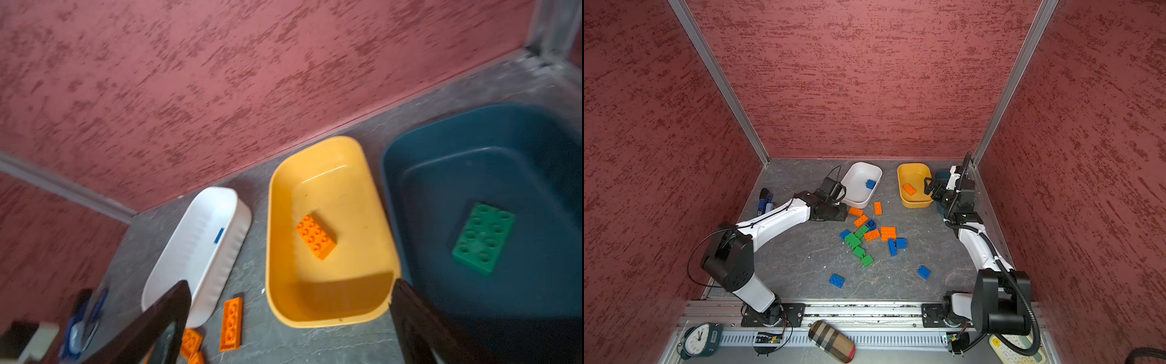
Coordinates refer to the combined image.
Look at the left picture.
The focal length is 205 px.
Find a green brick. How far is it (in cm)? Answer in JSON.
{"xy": [483, 238], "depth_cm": 21.0}
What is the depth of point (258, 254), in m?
0.381
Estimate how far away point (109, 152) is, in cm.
55.8
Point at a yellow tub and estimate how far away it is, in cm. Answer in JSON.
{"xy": [346, 293], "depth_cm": 26.8}
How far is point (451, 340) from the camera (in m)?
0.062
